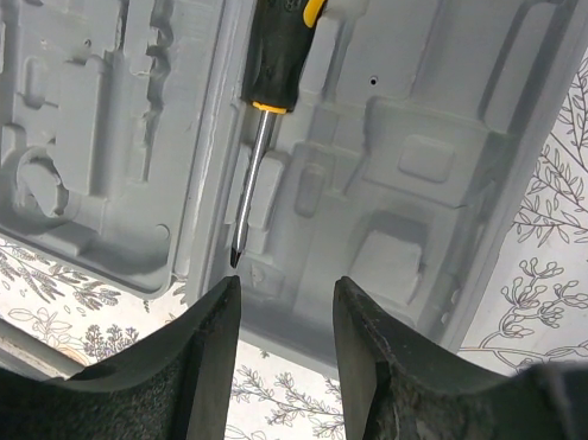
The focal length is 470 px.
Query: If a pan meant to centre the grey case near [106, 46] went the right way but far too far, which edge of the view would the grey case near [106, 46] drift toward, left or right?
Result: right
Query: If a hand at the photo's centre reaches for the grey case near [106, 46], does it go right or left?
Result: left
